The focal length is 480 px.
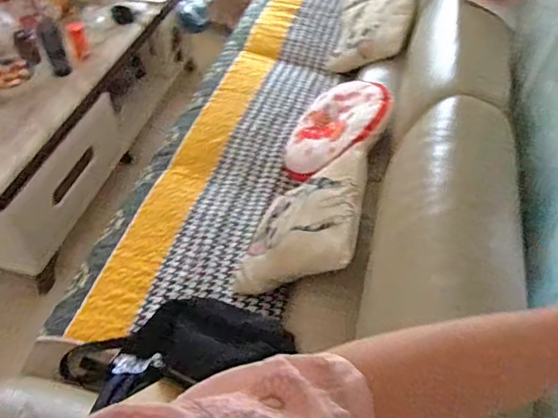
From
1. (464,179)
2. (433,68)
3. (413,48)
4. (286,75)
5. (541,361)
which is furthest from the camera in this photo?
(286,75)

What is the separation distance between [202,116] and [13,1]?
0.733m

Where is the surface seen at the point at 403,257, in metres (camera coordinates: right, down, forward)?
(0.224, 0.088, 0.865)

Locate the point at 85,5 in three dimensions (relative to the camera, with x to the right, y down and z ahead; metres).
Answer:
(-0.665, -0.702, 1.663)

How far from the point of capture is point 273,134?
1.511 metres

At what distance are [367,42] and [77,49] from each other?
94.0 centimetres

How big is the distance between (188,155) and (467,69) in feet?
2.649

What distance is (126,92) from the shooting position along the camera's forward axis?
1801 millimetres

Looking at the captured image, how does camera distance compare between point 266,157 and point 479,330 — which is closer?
point 479,330

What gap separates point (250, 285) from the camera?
1162 mm

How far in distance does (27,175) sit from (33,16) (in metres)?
0.577

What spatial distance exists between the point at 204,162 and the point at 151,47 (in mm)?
637

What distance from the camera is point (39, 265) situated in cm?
149.8

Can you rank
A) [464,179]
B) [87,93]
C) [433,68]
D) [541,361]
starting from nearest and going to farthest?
[541,361] → [464,179] → [433,68] → [87,93]

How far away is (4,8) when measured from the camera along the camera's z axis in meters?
1.560

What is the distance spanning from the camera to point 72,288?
3.953 ft

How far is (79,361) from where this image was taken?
1.048 metres

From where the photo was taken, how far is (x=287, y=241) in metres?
1.112

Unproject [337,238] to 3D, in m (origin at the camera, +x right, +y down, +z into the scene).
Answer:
(0.126, 0.064, 1.025)

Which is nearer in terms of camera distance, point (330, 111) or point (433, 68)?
point (433, 68)

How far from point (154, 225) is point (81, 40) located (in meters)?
0.707

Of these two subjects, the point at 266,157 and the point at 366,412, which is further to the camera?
the point at 266,157

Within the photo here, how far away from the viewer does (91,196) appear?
1.638 m
